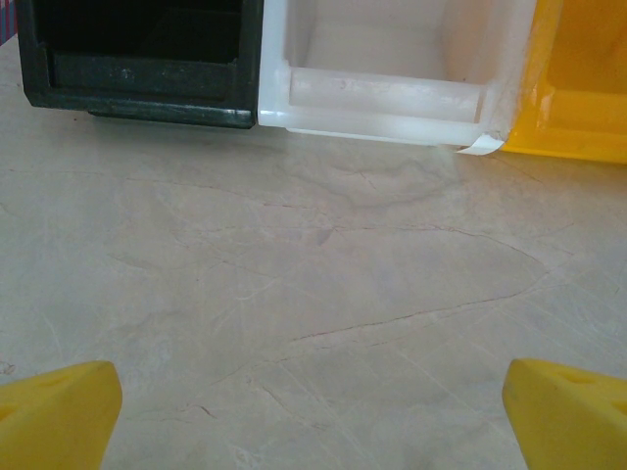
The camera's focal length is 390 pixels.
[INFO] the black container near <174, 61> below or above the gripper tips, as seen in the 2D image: above
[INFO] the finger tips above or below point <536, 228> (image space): below
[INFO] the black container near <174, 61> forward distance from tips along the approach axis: 0.135 m
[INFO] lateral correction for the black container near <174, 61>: left
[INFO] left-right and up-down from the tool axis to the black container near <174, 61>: left 0.065 m, up 0.067 m
